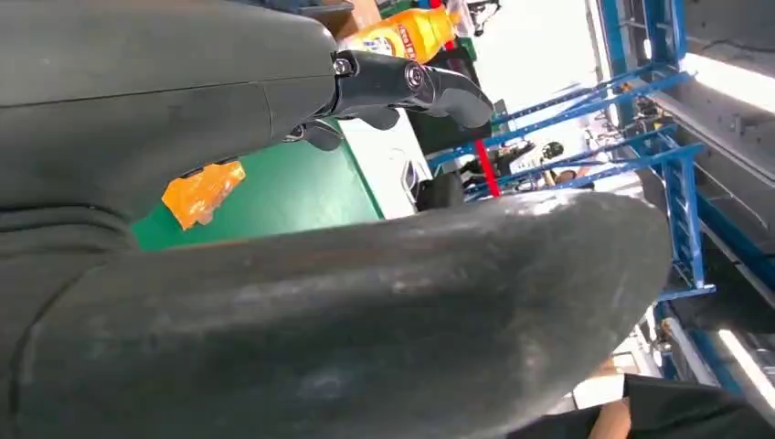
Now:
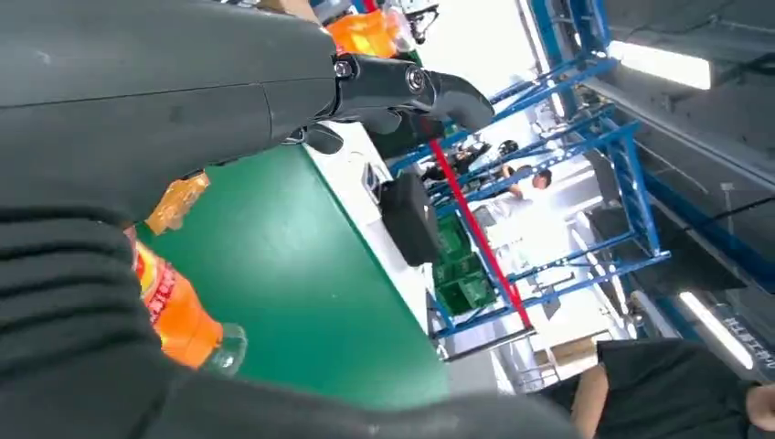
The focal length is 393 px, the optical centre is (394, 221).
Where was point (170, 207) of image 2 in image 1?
[201, 201]
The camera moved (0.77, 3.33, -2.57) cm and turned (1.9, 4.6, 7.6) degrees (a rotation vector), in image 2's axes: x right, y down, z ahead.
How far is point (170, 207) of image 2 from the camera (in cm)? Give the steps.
In image 1: (201, 201)
Lens distortion: small
Corrected for the turn = (201, 201) rotated by (-1.9, -4.6, -7.6) degrees = (160, 242)
Shift in y = 242 - 207 = 35 px
Pixels from centre = 242 - 221 = 21 px
Depth = (focal length * move down - pixels from centre * move ahead) / shift = (393 * 3.33 - 21 * (-2.57)) / 35 = (1308.69 - (-53.97)) / 35 = 1362.66 / 35 = 38.9 cm
